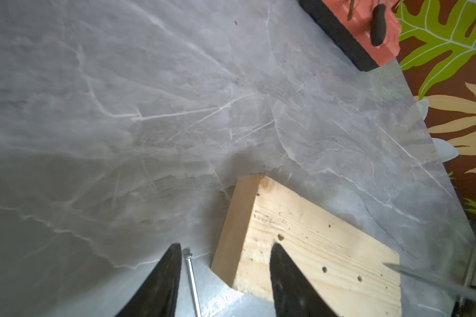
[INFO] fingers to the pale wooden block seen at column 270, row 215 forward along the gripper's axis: 1.8 inches
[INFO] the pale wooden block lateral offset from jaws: right: 1.4 inches
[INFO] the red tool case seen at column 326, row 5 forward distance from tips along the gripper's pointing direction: 11.5 inches
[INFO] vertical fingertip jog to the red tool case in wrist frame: up: 6.0 inches
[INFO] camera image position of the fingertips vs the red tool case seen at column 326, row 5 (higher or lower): lower
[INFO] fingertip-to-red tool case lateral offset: right: 6.3 inches
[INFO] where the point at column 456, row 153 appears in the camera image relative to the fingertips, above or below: above
